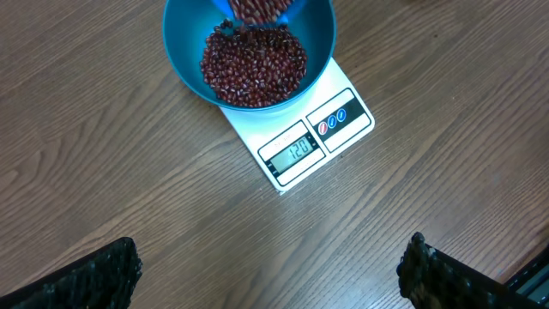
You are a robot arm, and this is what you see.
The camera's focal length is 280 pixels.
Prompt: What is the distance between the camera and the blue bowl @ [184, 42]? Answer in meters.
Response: approx. 0.299 meters

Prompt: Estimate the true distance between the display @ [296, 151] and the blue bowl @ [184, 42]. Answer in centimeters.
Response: approx. 17.6 centimeters

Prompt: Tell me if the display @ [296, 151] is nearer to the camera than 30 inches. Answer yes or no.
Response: yes

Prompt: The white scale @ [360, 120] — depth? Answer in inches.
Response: approx. 13.9 inches

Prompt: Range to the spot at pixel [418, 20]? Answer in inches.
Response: approx. 15.2 inches

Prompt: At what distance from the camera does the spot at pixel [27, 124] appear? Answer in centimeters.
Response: approx. 35.4 centimeters

